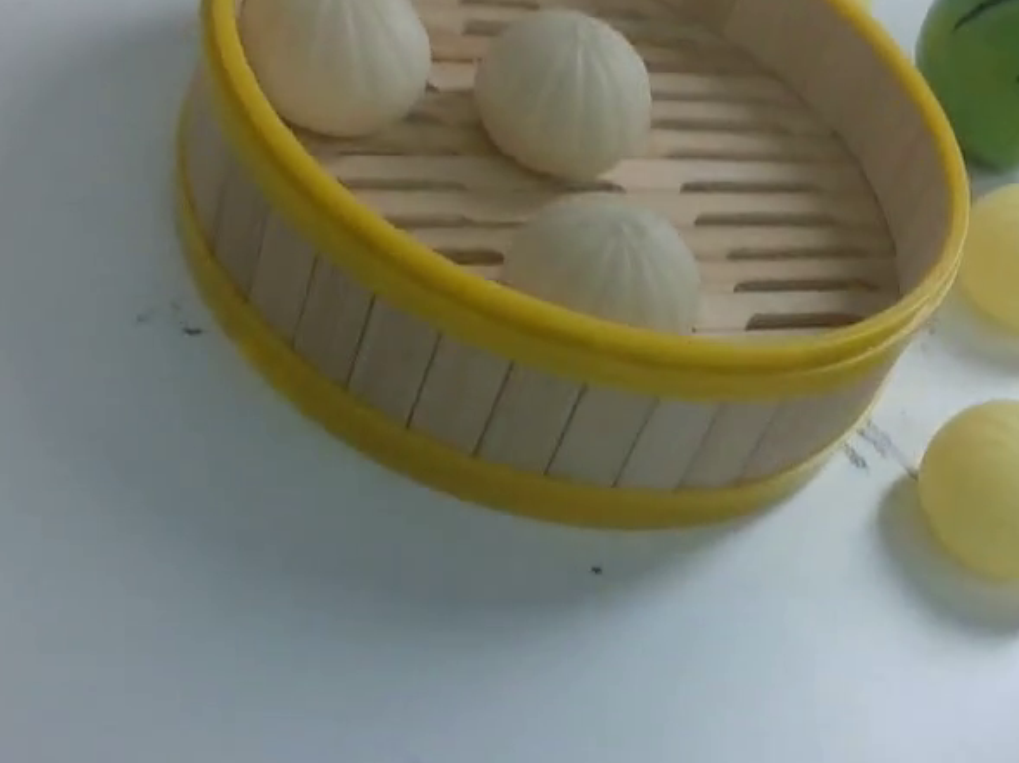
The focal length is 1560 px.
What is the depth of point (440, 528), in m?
0.393
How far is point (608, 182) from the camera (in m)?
0.463
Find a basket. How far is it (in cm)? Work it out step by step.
Location: (590, 421)
Endpoints: (202, 11), (896, 358)
Size in pixels = √((896 − 202)² + (358 − 11)²) = 776 px
Actual size ≈ 19.7 cm
Depth = focal length × actual size / size in pixels = 1560 × 19.7 / 776 = 39.6 cm
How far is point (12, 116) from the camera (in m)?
0.434
